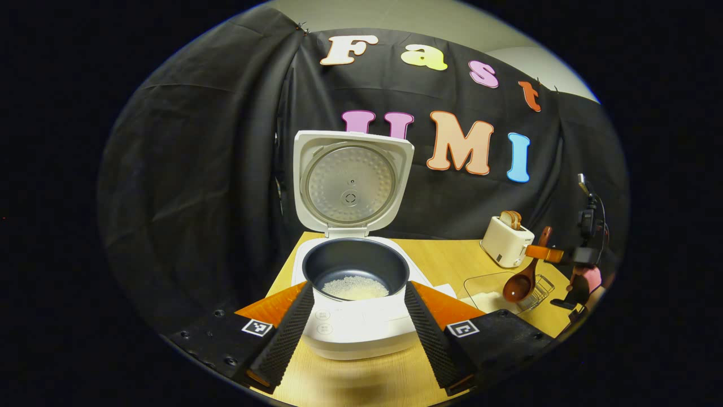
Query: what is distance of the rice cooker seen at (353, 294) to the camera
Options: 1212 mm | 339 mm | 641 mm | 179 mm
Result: 339 mm
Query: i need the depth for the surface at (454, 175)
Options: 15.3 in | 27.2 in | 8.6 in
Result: 27.2 in
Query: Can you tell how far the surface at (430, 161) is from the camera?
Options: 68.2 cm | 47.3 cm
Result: 68.2 cm
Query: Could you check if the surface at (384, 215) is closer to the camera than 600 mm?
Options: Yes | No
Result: Yes
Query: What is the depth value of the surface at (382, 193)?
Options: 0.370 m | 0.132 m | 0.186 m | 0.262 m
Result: 0.370 m
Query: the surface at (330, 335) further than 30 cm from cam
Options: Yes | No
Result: No
